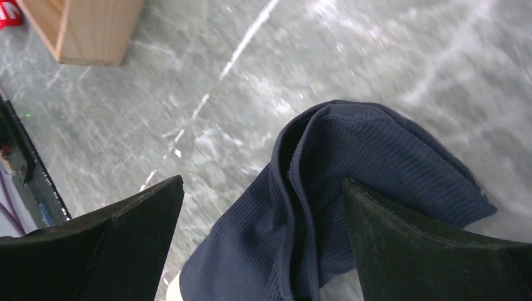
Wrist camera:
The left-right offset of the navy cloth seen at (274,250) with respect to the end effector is 0.3 inches right.
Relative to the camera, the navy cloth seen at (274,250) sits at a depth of 6.6 inches.
